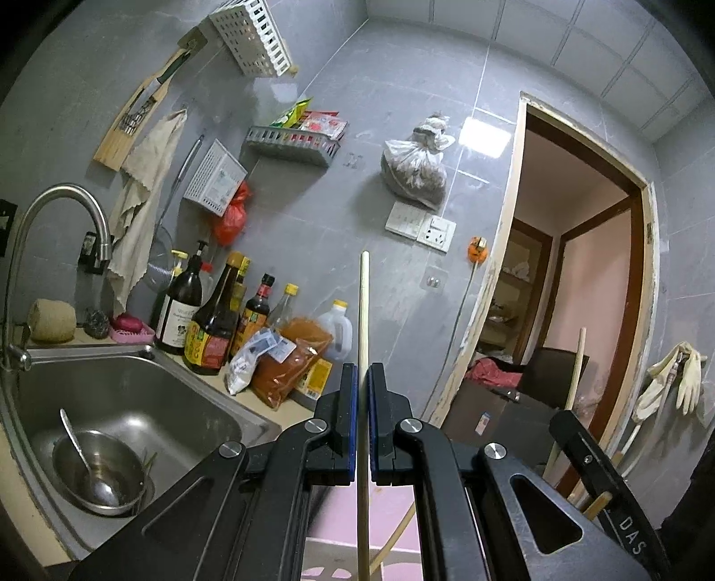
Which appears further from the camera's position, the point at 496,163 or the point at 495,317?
the point at 495,317

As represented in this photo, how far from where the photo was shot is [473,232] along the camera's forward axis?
664mm

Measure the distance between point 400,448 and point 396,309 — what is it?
0.597 metres

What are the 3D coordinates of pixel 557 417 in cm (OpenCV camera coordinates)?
(11.6, 6.8, 11.9)

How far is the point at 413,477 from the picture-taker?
0.068 meters

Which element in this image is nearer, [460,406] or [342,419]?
[342,419]

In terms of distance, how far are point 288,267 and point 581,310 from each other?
1.596 m

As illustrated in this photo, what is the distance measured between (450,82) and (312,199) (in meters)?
0.677

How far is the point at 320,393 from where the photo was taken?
56.7cm

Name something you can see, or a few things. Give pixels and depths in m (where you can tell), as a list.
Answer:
- chopstick [364, 309]
- bowl [96, 478]
- spoon [76, 443]
- steel sink [134, 393]: 0.390 m

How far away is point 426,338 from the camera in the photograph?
2.155 feet

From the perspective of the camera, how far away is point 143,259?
41.7cm

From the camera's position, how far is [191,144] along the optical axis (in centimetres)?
47.2

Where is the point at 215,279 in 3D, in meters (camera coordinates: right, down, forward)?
(-0.406, -0.061, 0.699)

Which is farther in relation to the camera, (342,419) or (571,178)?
(571,178)

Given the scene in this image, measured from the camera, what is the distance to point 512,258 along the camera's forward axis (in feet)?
6.318

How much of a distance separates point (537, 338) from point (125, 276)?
2.174m

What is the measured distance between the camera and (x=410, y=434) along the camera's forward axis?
76 millimetres
